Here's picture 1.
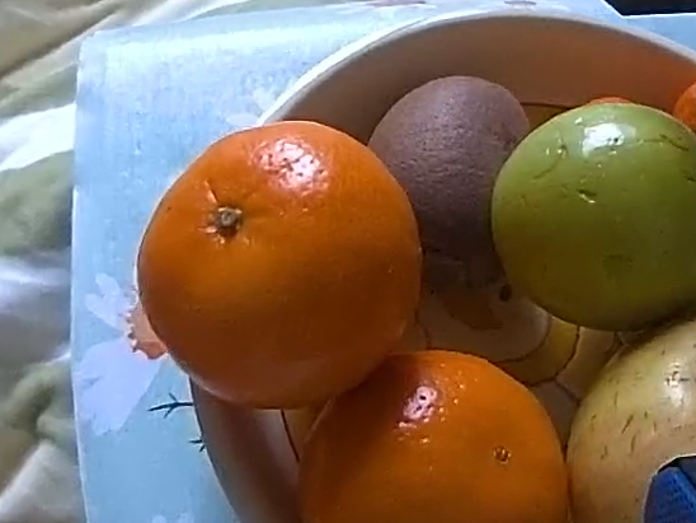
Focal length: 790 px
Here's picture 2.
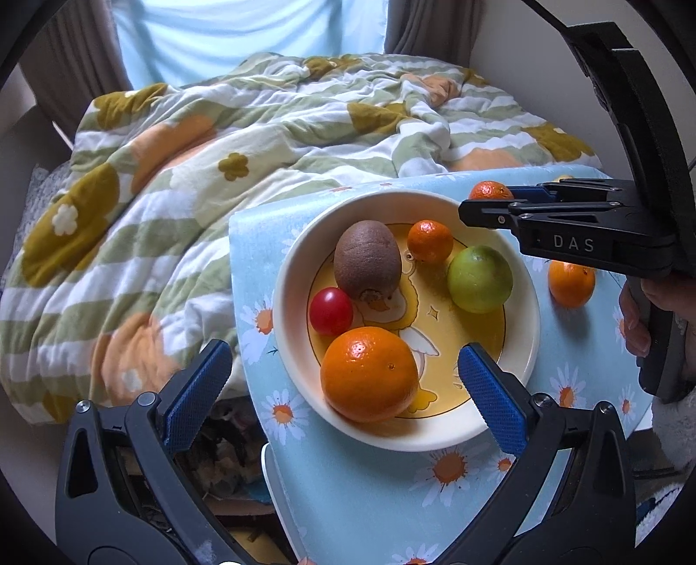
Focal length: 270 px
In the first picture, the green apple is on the right.
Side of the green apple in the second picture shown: right.
